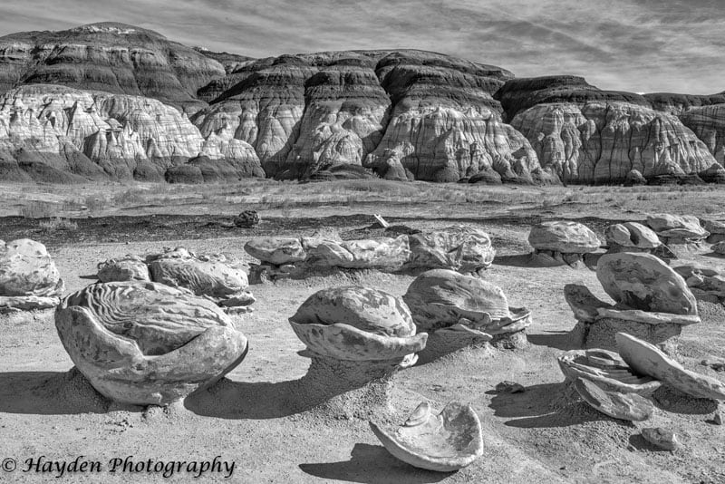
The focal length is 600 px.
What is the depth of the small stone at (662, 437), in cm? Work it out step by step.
Edges: (640, 432), (679, 444)
Real size ≈ 31.3 cm
Apparent size = √((679 − 640)² + (444 − 432)²) = 41 px
Depth = focal length × real size ÷ apparent size = 600 × 31.3 ÷ 41 = 458.0 cm
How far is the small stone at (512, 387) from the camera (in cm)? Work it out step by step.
Edges: (495, 385), (525, 389)
Real size ≈ 29.8 cm
Apparent size = √((525 − 495)² + (389 − 385)²) = 30 px
Depth = focal length × real size ÷ apparent size = 600 × 29.8 ÷ 30 = 596.0 cm
